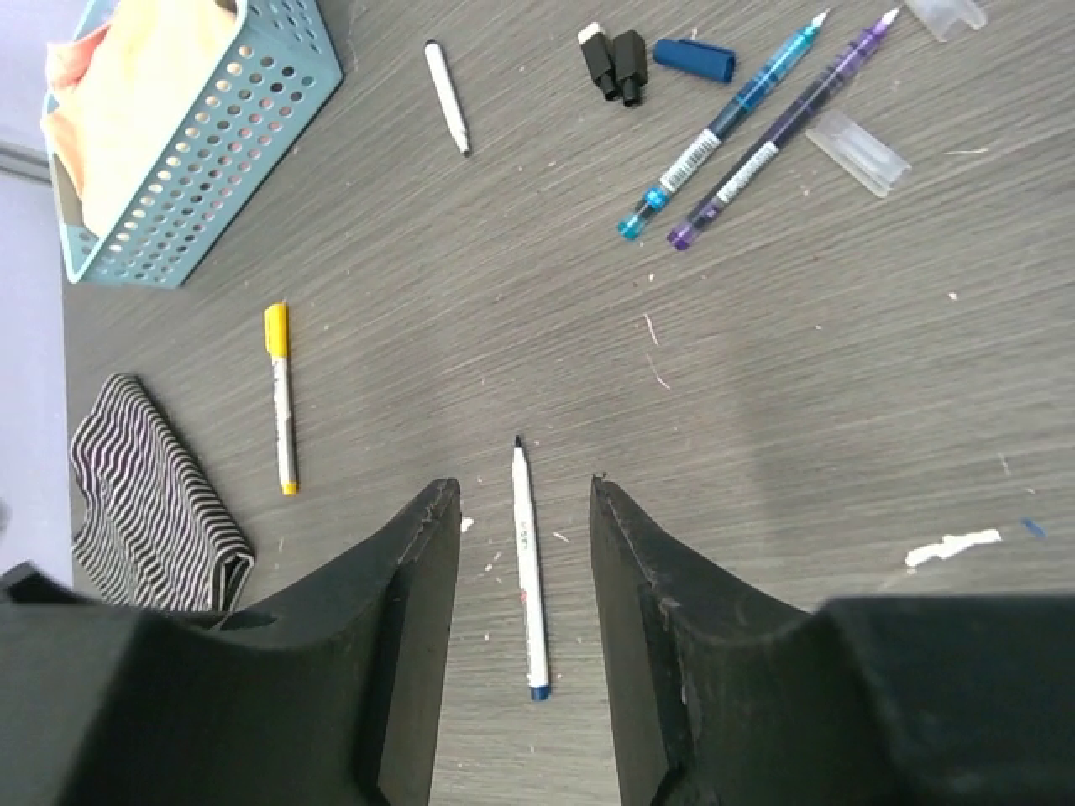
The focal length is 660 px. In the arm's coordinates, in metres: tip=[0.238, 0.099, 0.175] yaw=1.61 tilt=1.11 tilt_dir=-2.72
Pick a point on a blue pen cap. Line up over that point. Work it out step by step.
Blue pen cap: at (702, 59)
Where the gripper would land: (756, 486)
Offset right in the picture ≈ -0.011 m
Offset up in the picture ≈ 0.190 m
Picture right, in the arm's axes = (cos(yaw), sin(yaw)) = (cos(1.61), sin(1.61)) = (-0.039, 0.999)
Picture up, in the arm's axes = (-sin(yaw), cos(yaw)) = (-0.999, -0.039)
Move = offset right × picture right + offset up × picture up = -0.011 × (-0.039, 0.999) + 0.190 × (-0.999, -0.039) = (-0.189, -0.018) m
Goal = tip + move = (0.238, 0.099) + (-0.189, -0.018) = (0.049, 0.081) m
Length of the move = √((-0.189)² + (-0.018)²) = 0.190 m
Lined up already (within 0.02 m)? 0.190 ≥ 0.02, so no
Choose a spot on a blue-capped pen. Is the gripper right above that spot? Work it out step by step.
Blue-capped pen: at (751, 93)
Where the gripper would land: (756, 486)
Offset right in the picture ≈ 0.010 m
Offset up in the picture ≈ 0.168 m
Picture right, in the arm's axes = (cos(yaw), sin(yaw)) = (cos(1.61), sin(1.61)) = (-0.039, 0.999)
Picture up, in the arm's axes = (-sin(yaw), cos(yaw)) = (-0.999, -0.039)
Move = offset right × picture right + offset up × picture up = 0.010 × (-0.039, 0.999) + 0.168 × (-0.999, -0.039) = (-0.168, 0.003) m
Goal = tip + move = (0.238, 0.099) + (-0.168, 0.003) = (0.070, 0.102) m
Length of the move = √((-0.168)² + 0.003²) = 0.168 m
Lined up (within 0.02 m)? 0.168 ≥ 0.02, so no
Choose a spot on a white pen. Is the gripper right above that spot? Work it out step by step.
White pen: at (521, 474)
Where the gripper would land: (756, 486)
Offset right in the picture ≈ -0.123 m
Offset up in the picture ≈ 0.006 m
Picture right, in the arm's axes = (cos(yaw), sin(yaw)) = (cos(1.61), sin(1.61)) = (-0.039, 0.999)
Picture up, in the arm's axes = (-sin(yaw), cos(yaw)) = (-0.999, -0.039)
Move = offset right × picture right + offset up × picture up = -0.123 × (-0.039, 0.999) + 0.006 × (-0.999, -0.039) = (-0.001, -0.123) m
Goal = tip + move = (0.238, 0.099) + (-0.001, -0.123) = (0.237, -0.024) m
Length of the move = √((-0.001)² + (-0.123)²) = 0.123 m
Lined up (within 0.02 m)? 0.123 ≥ 0.02, so no
